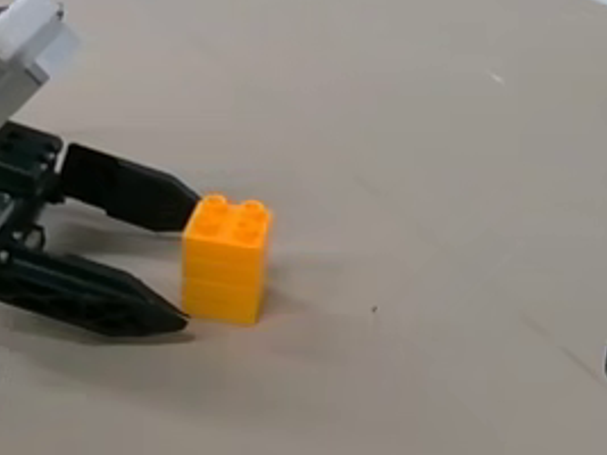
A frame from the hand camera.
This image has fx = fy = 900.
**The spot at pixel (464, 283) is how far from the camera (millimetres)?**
396 mm

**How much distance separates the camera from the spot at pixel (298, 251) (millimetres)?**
403 mm

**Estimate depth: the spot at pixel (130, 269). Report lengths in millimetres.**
376 mm

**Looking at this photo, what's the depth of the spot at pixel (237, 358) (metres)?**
0.331 m

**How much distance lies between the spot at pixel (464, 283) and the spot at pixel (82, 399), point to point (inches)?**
7.0 in

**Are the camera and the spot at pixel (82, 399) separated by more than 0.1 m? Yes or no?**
yes

